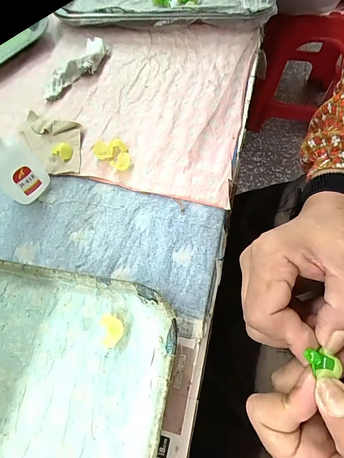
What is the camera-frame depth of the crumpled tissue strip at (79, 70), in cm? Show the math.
Opposite edges: (45, 99), (105, 43)
True span across the view ≈ 10.5 cm
Apparent span = √((105 - 45)² + (99 - 43)²) = 82 px
Focal length ≈ 280 px
Depth = focal length · true span / apparent span = 280 · 10.5 / 82 = 35.9 cm
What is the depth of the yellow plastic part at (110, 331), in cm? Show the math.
Opposite edges: (109, 314), (112, 348)
True span across the view ≈ 2.8 cm
Apparent span = √((112 - 109)² + (348 - 314)²) = 34 px
Depth = focal length · true span / apparent span = 280 · 2.8 / 34 = 23.1 cm
